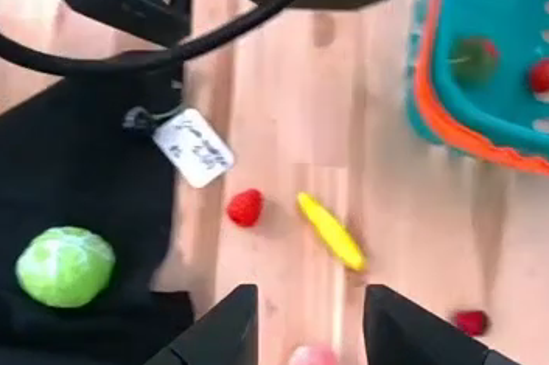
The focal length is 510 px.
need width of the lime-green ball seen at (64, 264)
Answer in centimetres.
5.0 cm
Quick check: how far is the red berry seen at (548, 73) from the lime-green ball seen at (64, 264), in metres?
0.365 m
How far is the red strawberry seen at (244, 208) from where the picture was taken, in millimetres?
336 mm
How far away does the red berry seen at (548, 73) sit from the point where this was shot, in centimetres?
37.7 cm
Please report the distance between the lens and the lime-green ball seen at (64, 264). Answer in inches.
11.3 in
